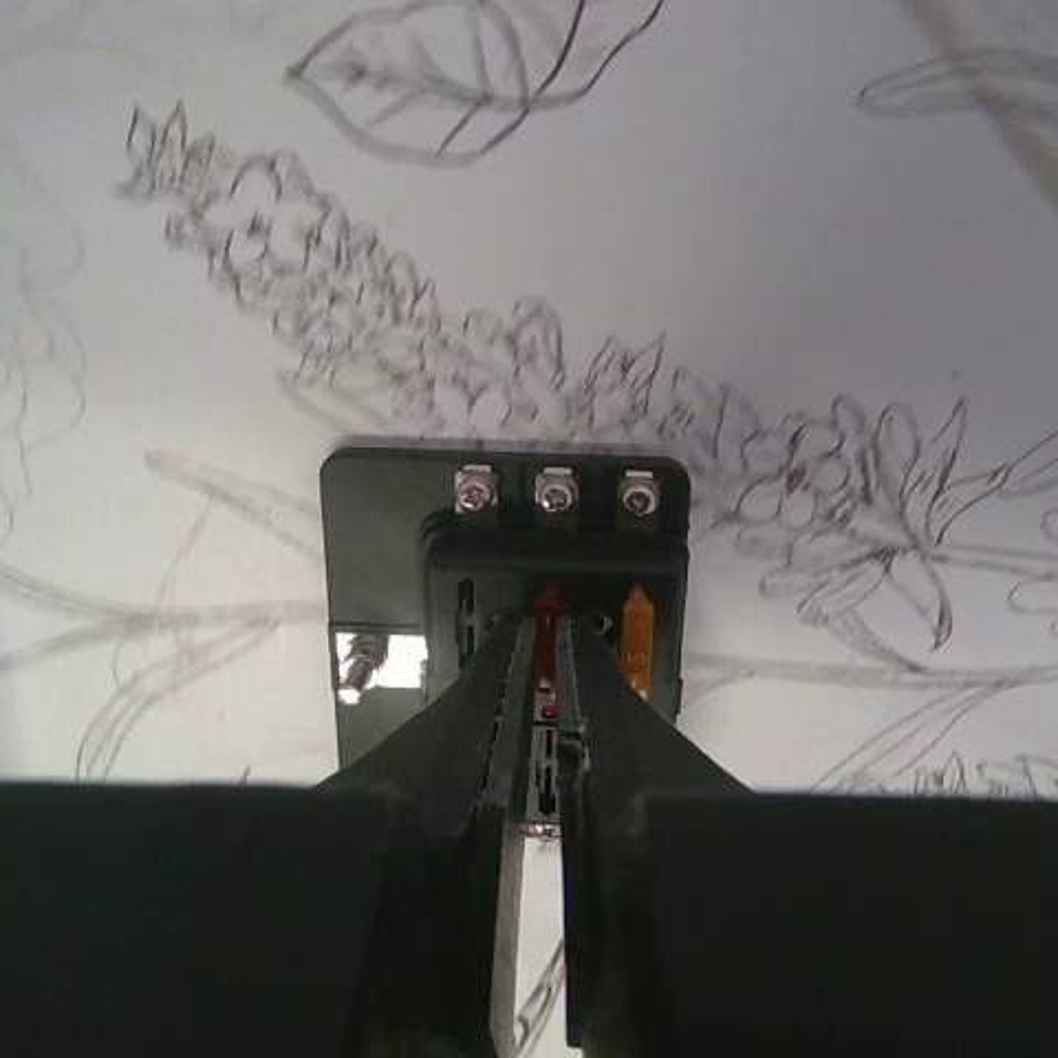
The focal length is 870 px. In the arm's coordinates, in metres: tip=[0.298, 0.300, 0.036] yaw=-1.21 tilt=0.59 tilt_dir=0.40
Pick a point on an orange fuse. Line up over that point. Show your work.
Orange fuse: pixel (640, 622)
Where the gripper would land: (524, 617)
Error right in the picture ~ 0.021 m
Error up in the picture ~ -0.001 m
Picture right, in the arm's axes = (cos(yaw), sin(yaw)) = (cos(-1.21), sin(-1.21)) = (0.353, -0.936)
Picture up, in the arm's axes = (-sin(yaw), cos(yaw)) = (0.936, 0.353)
Move = error right * picture right + error up * picture up = 0.021 * (0.353, -0.936) + (-0.001) * (0.936, 0.353) = (0.006, -0.020) m
Target = tip + move = (0.298, 0.300) + (0.006, -0.020) = (0.304, 0.280) m
Distance to move = sqrt(0.006**2 + (-0.020)**2) = 0.021 m
Lined up before the move (within 0.02 m)? 0.021 >= 0.02, so no
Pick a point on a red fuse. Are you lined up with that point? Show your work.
Red fuse: pixel (549, 600)
Where the gripper would land: (524, 617)
Error right in the picture ~ 0.005 m
Error up in the picture ~ 0.001 m
Picture right, in the arm's axes = (cos(yaw), sin(yaw)) = (cos(-1.21), sin(-1.21)) = (0.353, -0.936)
Picture up, in the arm's axes = (-sin(yaw), cos(yaw)) = (0.936, 0.353)
Move = error right * picture right + error up * picture up = 0.005 * (0.353, -0.936) + 0.001 * (0.936, 0.353) = (0.003, -0.004) m
Target = tip + move = (0.298, 0.300) + (0.003, -0.004) = (0.301, 0.296) m
Distance to move = sqrt(0.003**2 + (-0.004)**2) = 0.005 m
Lined up (within 0.02 m)? 0.005 < 0.02, so yes
